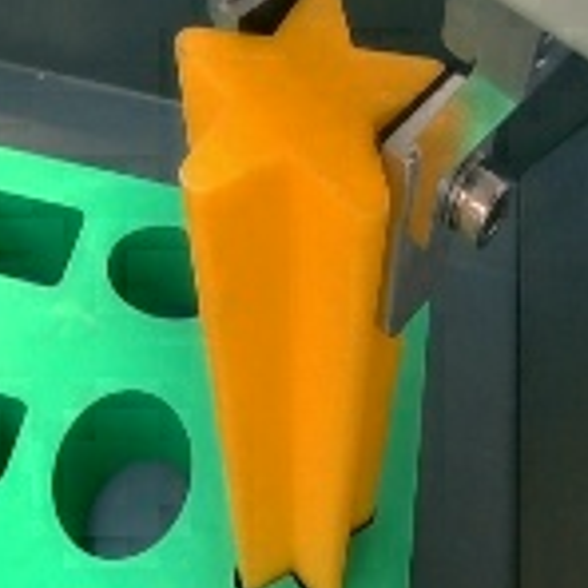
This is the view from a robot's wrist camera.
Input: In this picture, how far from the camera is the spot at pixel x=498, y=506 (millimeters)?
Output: 289 mm
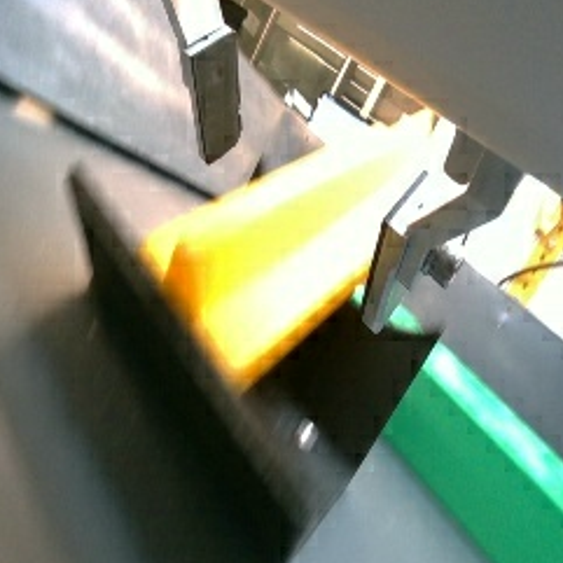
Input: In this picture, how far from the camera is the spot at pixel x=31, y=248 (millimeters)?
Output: 150 mm
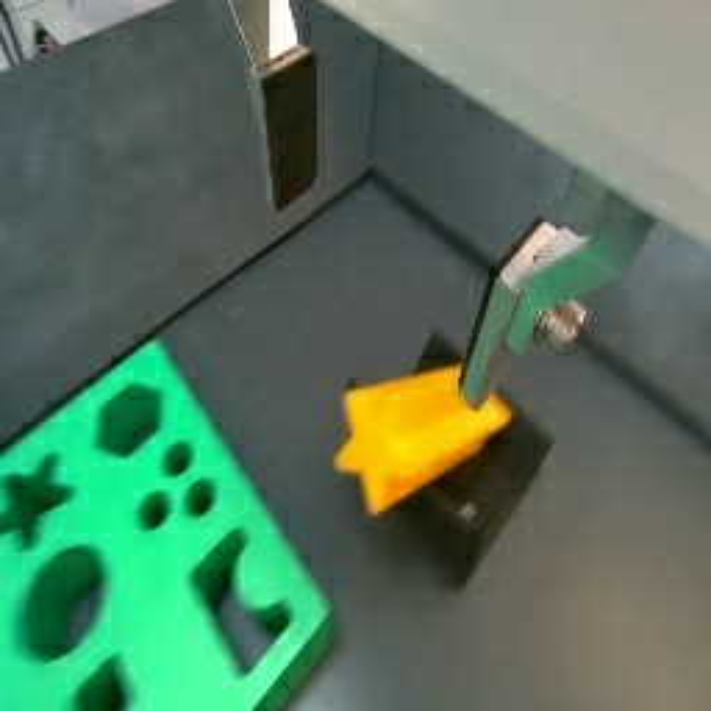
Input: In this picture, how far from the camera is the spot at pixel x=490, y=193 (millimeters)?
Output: 472 mm
